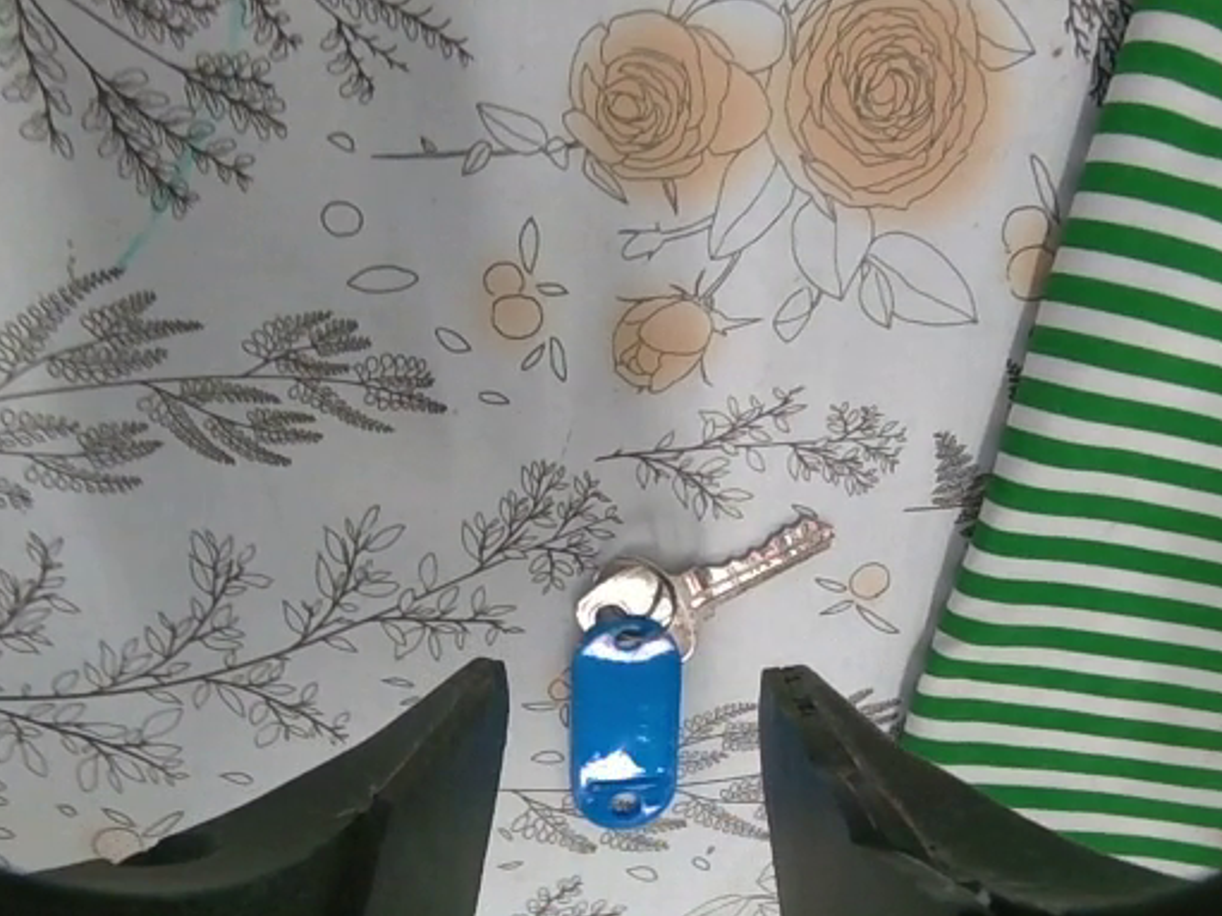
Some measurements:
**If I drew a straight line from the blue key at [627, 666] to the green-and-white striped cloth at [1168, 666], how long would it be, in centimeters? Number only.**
12.0

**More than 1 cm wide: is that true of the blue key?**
Yep

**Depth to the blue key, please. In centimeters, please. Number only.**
18.4

